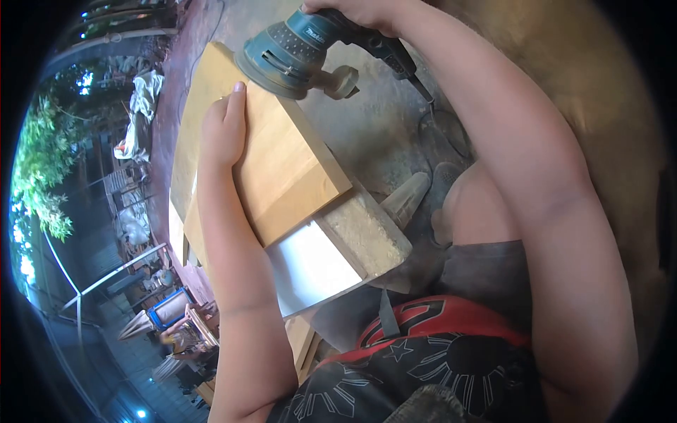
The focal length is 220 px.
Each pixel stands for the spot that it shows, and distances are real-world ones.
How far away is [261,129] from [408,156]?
565 mm

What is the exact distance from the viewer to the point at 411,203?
1.396 feet

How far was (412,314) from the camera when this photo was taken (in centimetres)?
30.2

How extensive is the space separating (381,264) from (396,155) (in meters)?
0.526

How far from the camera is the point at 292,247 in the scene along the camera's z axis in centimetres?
34.2

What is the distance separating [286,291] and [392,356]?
9.48 inches

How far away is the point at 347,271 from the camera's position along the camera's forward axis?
300 millimetres

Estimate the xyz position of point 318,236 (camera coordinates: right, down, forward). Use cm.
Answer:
(-3.2, 2.4, 30.4)

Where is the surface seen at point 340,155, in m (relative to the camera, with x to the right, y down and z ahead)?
(-0.006, -0.245, 0.803)

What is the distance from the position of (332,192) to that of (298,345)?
78.7cm

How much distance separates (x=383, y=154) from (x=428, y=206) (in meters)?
0.240

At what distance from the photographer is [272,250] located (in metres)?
0.367

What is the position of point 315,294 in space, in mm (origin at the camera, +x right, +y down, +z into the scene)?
(-45, 127, 356)

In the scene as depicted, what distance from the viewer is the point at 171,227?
885mm

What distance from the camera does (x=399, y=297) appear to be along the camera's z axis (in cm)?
54.7

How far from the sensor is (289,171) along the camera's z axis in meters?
0.245

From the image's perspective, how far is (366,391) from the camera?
17.1 centimetres

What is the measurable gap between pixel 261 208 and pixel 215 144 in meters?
0.114
